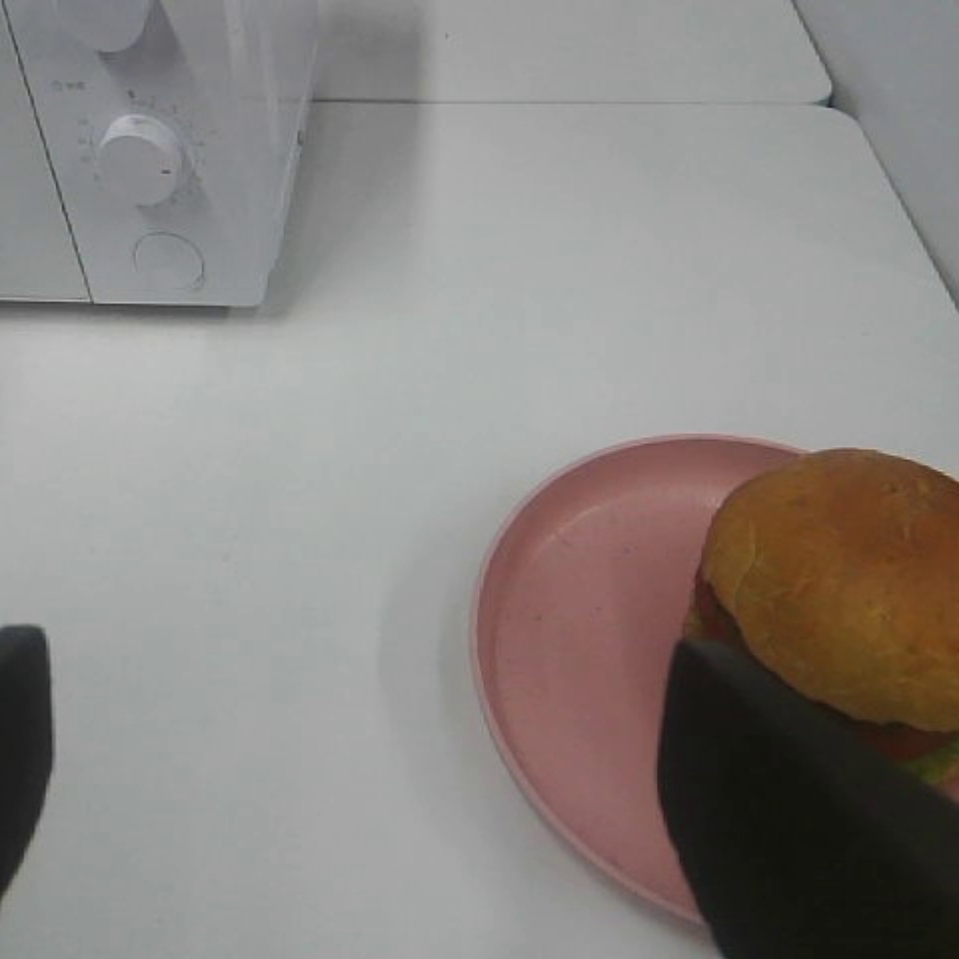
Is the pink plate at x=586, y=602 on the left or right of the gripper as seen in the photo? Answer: right
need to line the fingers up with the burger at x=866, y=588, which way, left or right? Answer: right
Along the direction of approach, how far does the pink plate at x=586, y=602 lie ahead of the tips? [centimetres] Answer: 24.7
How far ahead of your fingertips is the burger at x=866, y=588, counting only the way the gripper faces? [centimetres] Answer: 14.2
